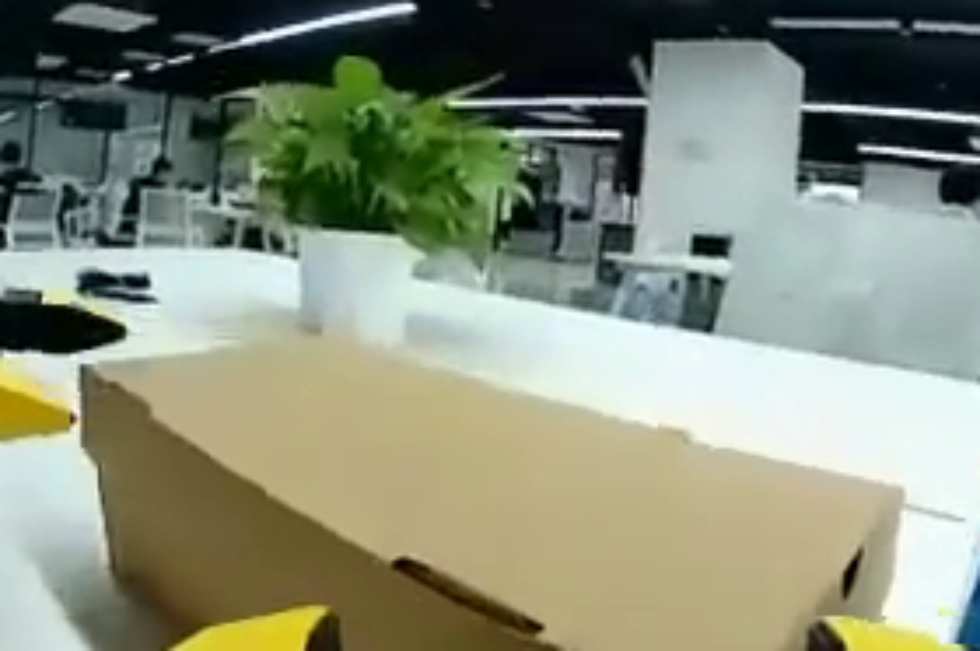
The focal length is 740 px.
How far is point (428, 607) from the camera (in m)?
0.14
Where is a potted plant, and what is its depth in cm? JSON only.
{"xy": [376, 173], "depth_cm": 81.4}
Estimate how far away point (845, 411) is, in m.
0.74
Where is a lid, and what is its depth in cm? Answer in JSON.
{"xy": [666, 558], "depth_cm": 16.8}
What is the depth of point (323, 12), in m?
5.03
